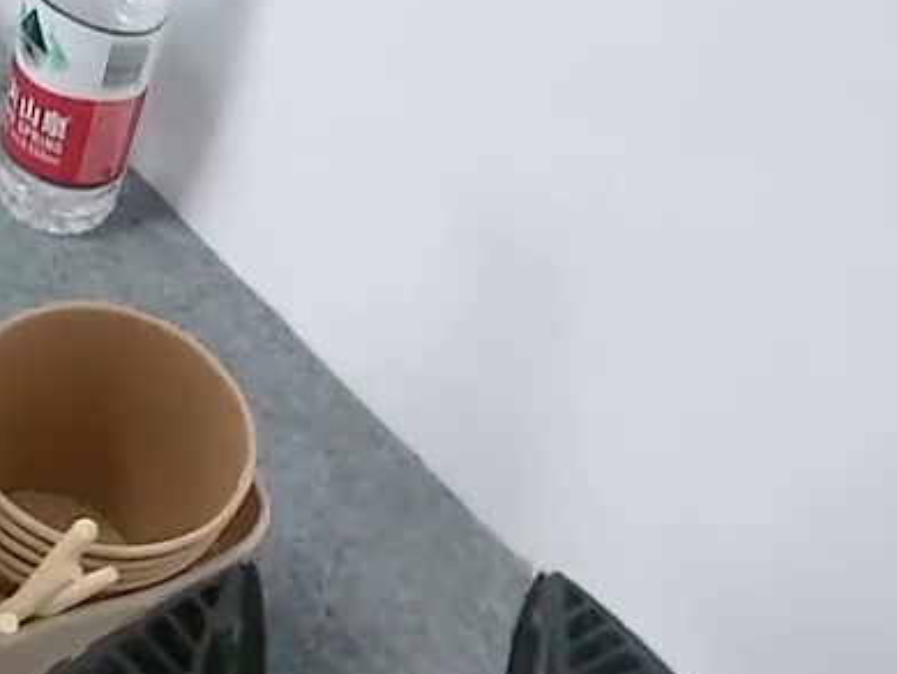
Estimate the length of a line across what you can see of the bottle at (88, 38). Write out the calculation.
Actual span ≈ 6.0 cm
Endpoints: (19, 20), (157, 57)
Span in pixels = √((157 − 19)² + (57 − 20)²) = 143 px
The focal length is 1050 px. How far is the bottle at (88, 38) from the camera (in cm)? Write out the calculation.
Distance = focal length × actual span / span in pixels = 1050 × 6.0 / 143 = 44.1 cm
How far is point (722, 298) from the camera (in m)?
0.413
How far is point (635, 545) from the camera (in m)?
0.489
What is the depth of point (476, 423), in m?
0.512
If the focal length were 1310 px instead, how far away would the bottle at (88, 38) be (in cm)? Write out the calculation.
Distance = focal length × actual span / span in pixels = 1310 × 6.0 / 143 = 55.0 cm
